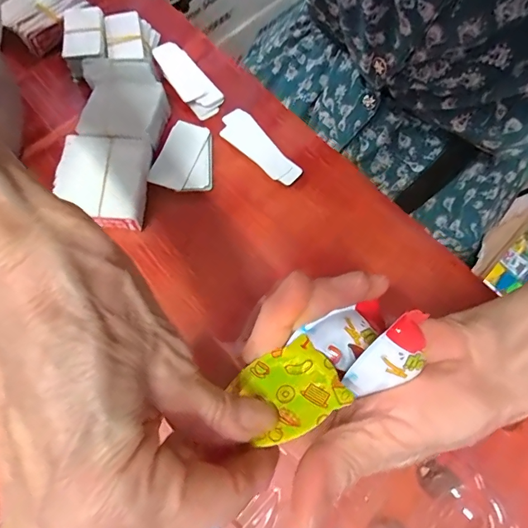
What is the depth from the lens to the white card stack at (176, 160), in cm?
32.7
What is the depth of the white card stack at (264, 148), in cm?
33.4
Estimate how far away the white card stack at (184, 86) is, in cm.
35.5
